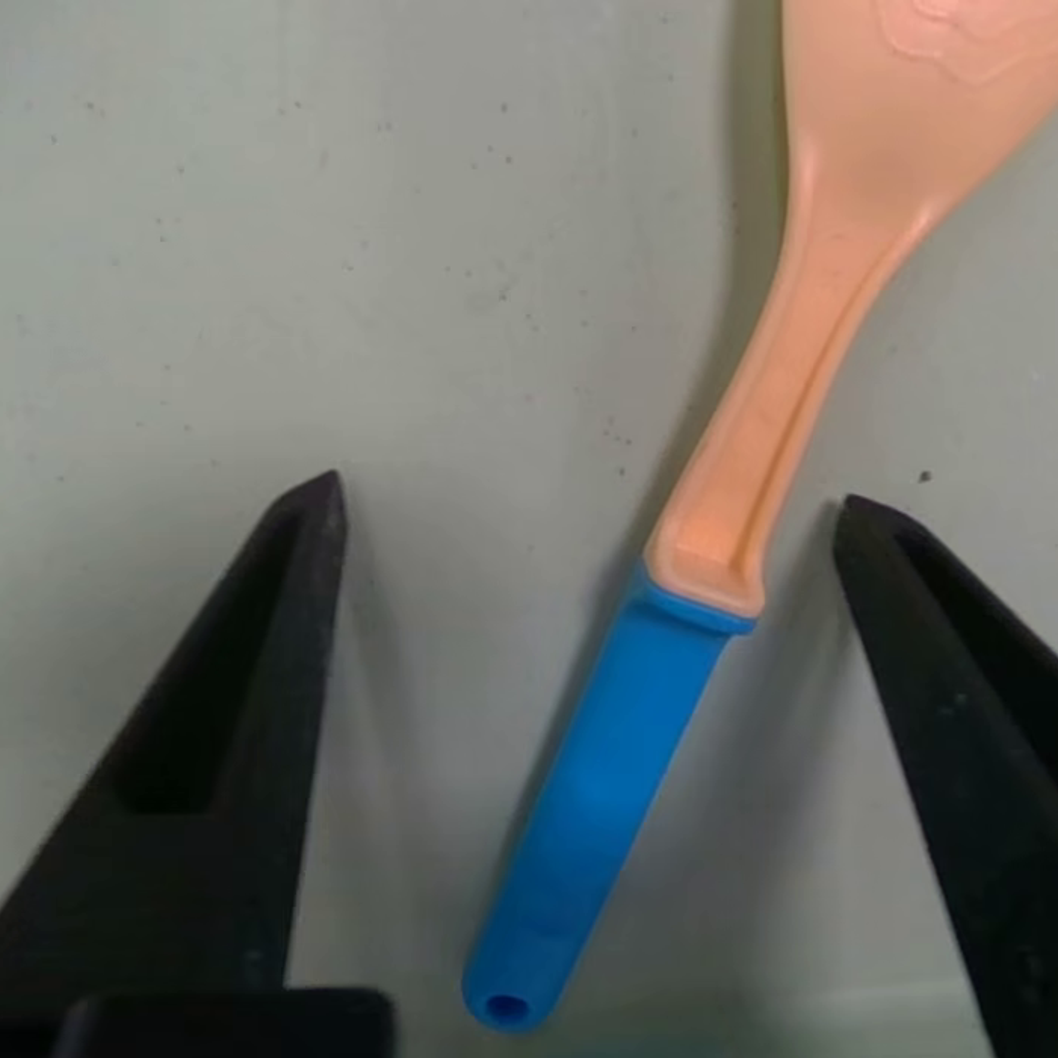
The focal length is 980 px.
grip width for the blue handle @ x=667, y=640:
0.015m
